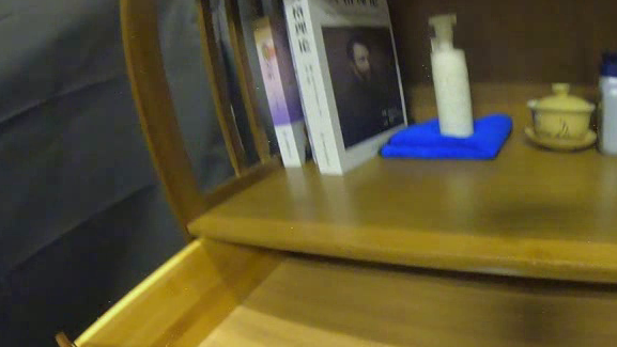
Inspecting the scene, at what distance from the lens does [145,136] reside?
324 millimetres

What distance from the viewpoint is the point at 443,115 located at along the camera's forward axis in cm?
41.9

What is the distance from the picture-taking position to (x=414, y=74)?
510 mm

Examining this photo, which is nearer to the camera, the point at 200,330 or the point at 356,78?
the point at 200,330

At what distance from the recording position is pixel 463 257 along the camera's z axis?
189 mm

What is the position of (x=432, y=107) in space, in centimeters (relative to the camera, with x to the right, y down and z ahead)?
(18.4, -12.3, 51.1)

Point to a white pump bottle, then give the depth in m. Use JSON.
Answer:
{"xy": [451, 78], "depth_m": 0.396}

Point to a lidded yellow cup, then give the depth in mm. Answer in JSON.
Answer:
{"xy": [561, 119], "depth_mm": 313}

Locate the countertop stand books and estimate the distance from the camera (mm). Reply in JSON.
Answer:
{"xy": [344, 73], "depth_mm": 393}

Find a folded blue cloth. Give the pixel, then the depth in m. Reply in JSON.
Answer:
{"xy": [451, 147], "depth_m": 0.374}

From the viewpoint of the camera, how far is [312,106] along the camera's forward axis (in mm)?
389

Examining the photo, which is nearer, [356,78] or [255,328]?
[255,328]

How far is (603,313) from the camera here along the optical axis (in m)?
0.208

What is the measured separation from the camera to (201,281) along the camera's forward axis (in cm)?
33.7

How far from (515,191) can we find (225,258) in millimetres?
301

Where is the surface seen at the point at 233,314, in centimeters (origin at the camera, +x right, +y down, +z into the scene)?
(-9.0, 17.3, 35.5)

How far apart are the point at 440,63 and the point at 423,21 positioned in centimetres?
13.6

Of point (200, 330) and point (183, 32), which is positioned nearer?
point (200, 330)

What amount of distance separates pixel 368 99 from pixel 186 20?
780 mm

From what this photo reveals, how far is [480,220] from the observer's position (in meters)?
0.223

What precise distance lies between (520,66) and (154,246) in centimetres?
92.8

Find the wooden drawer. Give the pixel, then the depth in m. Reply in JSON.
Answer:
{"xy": [190, 292], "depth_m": 0.323}
